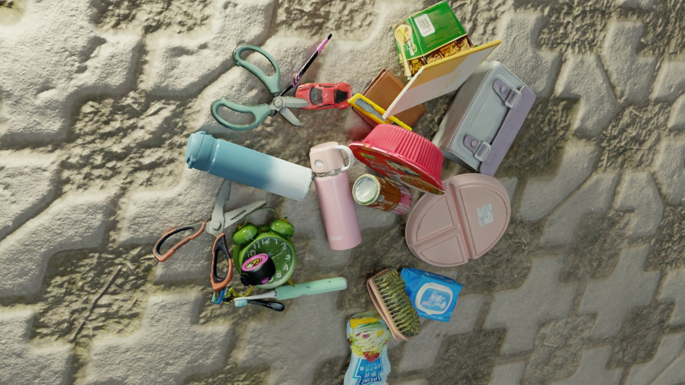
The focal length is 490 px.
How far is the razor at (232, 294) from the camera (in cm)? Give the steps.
Edge pixels: (212, 296), (284, 304)
Real size across the line of sight ~ 13.8 cm
Size in the image = sqrt((284 - 212)**2 + (304 - 296)**2) = 72 px
Distance = focal length * real size / size in the image = 490 * 13.8 / 72 = 93.9 cm
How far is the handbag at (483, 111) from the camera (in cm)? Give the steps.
Edge pixels: (509, 70), (459, 164)
Real size across the line of sight ~ 21.2 cm
Size in the image = sqrt((509 - 459)**2 + (164 - 70)**2) = 106 px
Distance = focal length * real size / size in the image = 490 * 21.2 / 106 = 98.0 cm
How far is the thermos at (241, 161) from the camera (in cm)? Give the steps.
Edge pixels: (186, 145), (310, 184)
Real size across the line of sight ~ 22.7 cm
Size in the image = sqrt((310 - 186)**2 + (184 - 145)**2) = 130 px
Distance = focal length * real size / size in the image = 490 * 22.7 / 130 = 85.6 cm
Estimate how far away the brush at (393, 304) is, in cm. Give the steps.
Edge pixels: (377, 272), (411, 338)
Real size across the line of sight ~ 14.8 cm
Size in the image = sqrt((411 - 377)**2 + (338 - 272)**2) = 74 px
Distance = focal length * real size / size in the image = 490 * 14.8 / 74 = 98.0 cm
